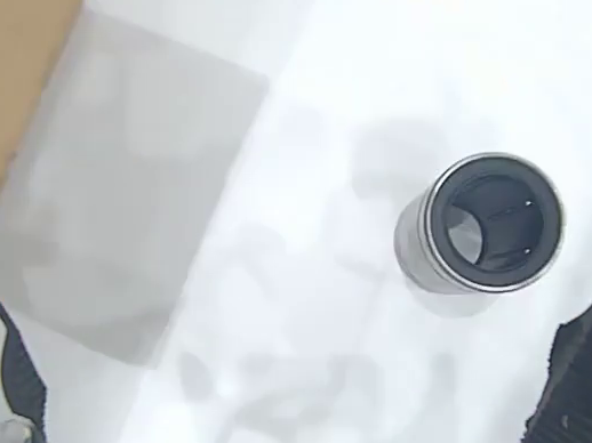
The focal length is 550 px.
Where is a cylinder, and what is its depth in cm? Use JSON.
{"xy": [485, 227], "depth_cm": 24.1}
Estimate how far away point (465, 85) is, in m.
0.264
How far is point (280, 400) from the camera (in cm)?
26.4
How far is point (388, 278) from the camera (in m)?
0.264
